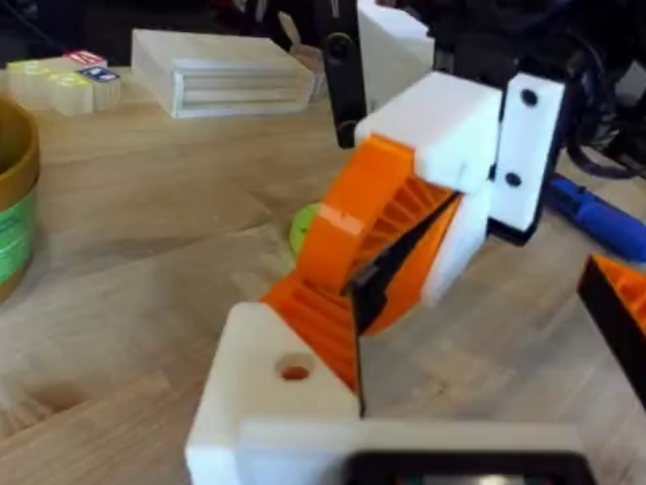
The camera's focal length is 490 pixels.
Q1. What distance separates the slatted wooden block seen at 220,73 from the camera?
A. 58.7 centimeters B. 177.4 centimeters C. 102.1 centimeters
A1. A.

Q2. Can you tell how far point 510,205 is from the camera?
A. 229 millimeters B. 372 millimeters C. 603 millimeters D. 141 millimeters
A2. A.

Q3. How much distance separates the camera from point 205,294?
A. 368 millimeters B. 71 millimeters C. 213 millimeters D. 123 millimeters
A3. A.

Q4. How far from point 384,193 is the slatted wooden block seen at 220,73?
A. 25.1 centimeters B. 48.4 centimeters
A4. B.

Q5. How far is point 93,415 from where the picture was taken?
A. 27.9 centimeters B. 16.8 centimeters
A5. A.

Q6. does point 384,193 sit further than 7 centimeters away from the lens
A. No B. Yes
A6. B.

